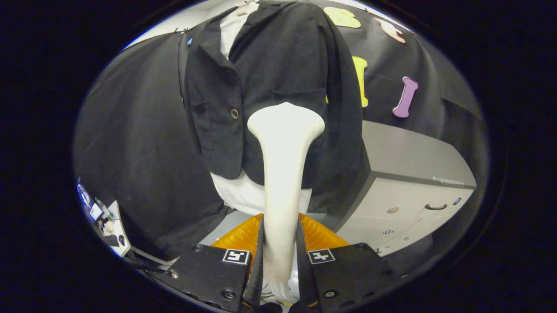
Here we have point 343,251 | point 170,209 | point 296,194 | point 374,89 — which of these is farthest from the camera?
point 170,209

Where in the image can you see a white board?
(118, 228)

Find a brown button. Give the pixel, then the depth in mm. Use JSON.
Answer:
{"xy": [235, 114], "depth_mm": 261}

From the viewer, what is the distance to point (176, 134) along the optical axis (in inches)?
29.66

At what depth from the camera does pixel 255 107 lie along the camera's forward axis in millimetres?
250

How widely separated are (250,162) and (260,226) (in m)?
0.22

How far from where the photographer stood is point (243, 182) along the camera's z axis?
1.164 feet

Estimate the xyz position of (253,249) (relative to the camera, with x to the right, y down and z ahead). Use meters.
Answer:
(-0.020, 0.071, 0.073)

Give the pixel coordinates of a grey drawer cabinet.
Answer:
(404, 187)

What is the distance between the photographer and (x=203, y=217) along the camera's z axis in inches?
42.96

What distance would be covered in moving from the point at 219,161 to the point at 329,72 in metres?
0.34

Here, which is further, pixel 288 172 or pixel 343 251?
pixel 288 172

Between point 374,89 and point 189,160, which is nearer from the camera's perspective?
point 374,89

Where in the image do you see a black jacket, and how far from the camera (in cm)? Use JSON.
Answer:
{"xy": [278, 78], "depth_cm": 21.2}

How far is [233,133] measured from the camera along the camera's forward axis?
0.28 metres

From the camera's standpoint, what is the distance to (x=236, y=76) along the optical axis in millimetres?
220

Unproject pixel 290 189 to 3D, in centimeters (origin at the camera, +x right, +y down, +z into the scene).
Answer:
(0.7, 3.2, 12.4)

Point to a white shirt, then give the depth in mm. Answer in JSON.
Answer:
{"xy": [244, 193], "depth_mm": 381}

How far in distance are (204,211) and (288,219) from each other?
4.459 feet

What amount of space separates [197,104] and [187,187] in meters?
0.95

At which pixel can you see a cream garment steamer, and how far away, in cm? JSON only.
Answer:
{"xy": [283, 174], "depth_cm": 12.9}

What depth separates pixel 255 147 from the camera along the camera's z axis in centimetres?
29.0

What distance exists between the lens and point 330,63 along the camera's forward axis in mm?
199
